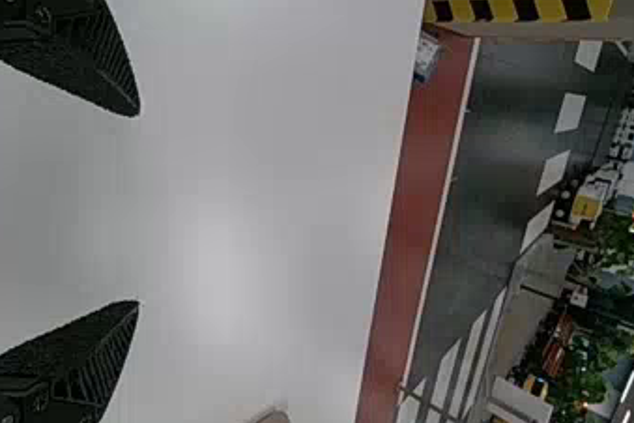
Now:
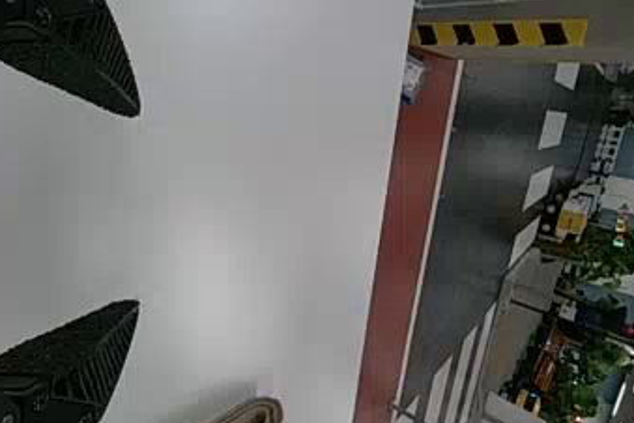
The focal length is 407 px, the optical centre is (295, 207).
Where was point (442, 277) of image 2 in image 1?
[452, 262]
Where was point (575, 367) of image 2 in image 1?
[584, 354]
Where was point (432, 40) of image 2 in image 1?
[448, 16]
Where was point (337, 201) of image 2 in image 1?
[345, 175]
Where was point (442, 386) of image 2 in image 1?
[449, 370]
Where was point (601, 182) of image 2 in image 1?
[618, 168]
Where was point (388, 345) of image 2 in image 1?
[396, 328]
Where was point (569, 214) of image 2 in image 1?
[584, 200]
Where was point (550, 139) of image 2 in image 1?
[567, 123]
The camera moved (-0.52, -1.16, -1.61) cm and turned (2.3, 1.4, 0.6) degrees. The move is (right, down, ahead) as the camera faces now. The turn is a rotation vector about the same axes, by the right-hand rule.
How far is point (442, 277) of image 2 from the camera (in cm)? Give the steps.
Match in image 1: (452, 262)
Lens distortion: small
With the camera's turn undone = (452, 262) rotated by (-2.3, -1.4, -0.6) degrees = (442, 277)
Parallax in x = 442 - 442 = 0 px, too small to triangulate
Estimated depth ≈ 371.7 cm
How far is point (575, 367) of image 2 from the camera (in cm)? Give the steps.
Match in image 1: (584, 354)
Lens distortion: small
With the camera's turn undone = (584, 354) rotated by (-2.3, -1.4, -0.6) degrees = (575, 367)
Parallax in x = 575 - 575 = 0 px, too small to triangulate
Estimated depth ≈ 999.9 cm
